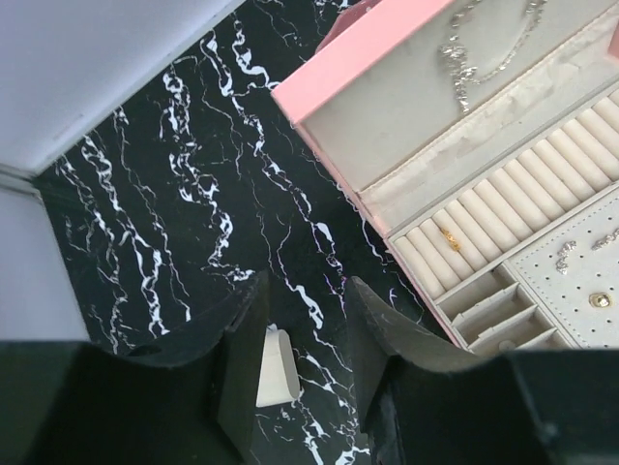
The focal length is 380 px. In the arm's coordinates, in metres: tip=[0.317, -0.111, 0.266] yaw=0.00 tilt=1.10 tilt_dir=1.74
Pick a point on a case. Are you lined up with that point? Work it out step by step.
Case: pixel (490, 203)
Spot straight below the gripper: (384, 305)
Offset right in the picture ≈ 0.098 m
Offset up in the picture ≈ 0.079 m
Picture right, in the arm's axes = (cos(yaw), sin(yaw)) = (cos(0.00), sin(0.00)) = (1.000, 0.000)
Picture up, in the arm's axes = (-sin(yaw), cos(yaw)) = (0.000, 1.000)
Move = offset right × picture right + offset up × picture up = 0.098 × (1.000, 0.000) + 0.079 × (0.000, 1.000) = (0.098, 0.079) m
Target = tip + move = (0.317, -0.111) + (0.098, 0.079) = (0.415, -0.032) m
Distance to move = √(0.098² + 0.079²) = 0.126 m
Lined up (within 0.02 m)? 0.126 ≥ 0.02, so no
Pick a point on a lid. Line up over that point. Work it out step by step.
Lid: pixel (372, 97)
Spot straight below the gripper: (384, 305)
Offset right in the picture ≈ 0.022 m (measured parallel to the ground, though from here the point appears left of the landing spot)
Offset up in the picture ≈ 0.107 m
Picture right, in the arm's axes = (cos(yaw), sin(yaw)) = (cos(0.00), sin(0.00)) = (1.000, 0.000)
Picture up, in the arm's axes = (-sin(yaw), cos(yaw)) = (0.000, 1.000)
Move = offset right × picture right + offset up × picture up = 0.022 × (1.000, 0.000) + 0.107 × (0.000, 1.000) = (0.022, 0.107) m
Target = tip + move = (0.317, -0.111) + (0.022, 0.107) = (0.339, -0.004) m
Distance to move = √(0.022² + 0.107²) = 0.109 m
Already lined up (within 0.02 m)? 0.109 ≥ 0.02, so no
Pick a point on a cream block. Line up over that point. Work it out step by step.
Cream block: pixel (516, 171)
Spot straight below the gripper: (384, 305)
Offset right in the picture ≈ 0.120 m
Offset up in the picture ≈ 0.105 m
Picture right, in the arm's axes = (cos(yaw), sin(yaw)) = (cos(0.00), sin(0.00)) = (1.000, 0.000)
Picture up, in the arm's axes = (-sin(yaw), cos(yaw)) = (0.000, 1.000)
Move = offset right × picture right + offset up × picture up = 0.120 × (1.000, 0.000) + 0.105 × (0.000, 1.000) = (0.120, 0.105) m
Target = tip + move = (0.317, -0.111) + (0.120, 0.105) = (0.437, -0.006) m
Distance to move = √(0.120² + 0.105²) = 0.159 m
Already lined up (within 0.02 m)? 0.159 ≥ 0.02, so no
